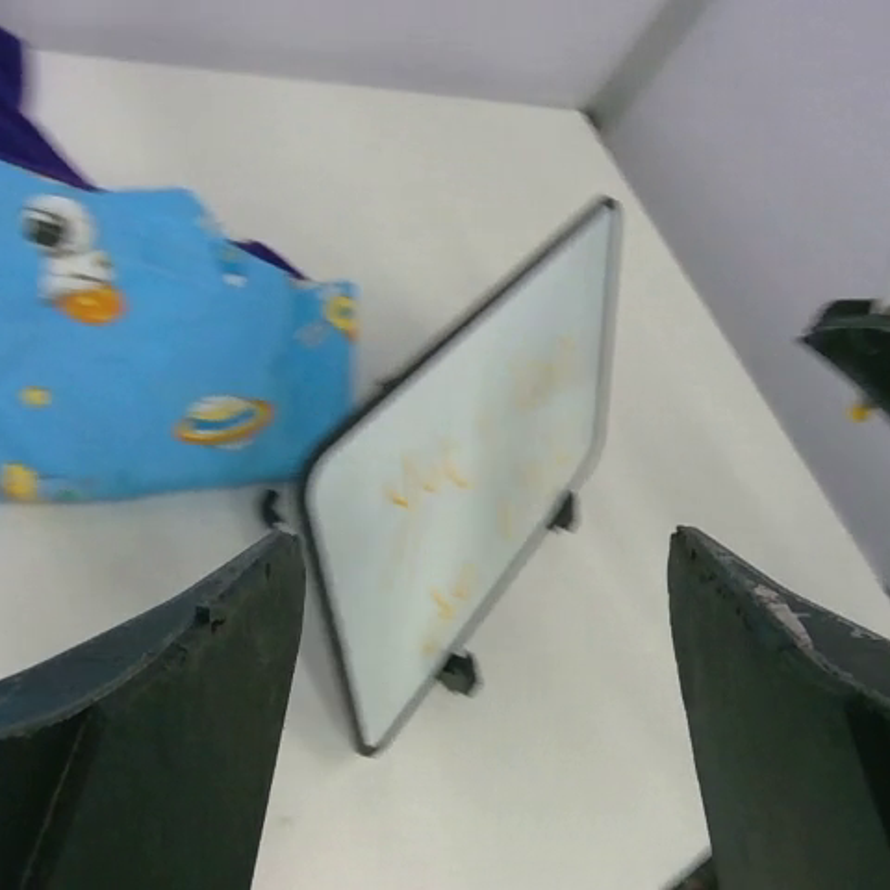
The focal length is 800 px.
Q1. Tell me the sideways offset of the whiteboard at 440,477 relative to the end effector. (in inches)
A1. left by 0.9

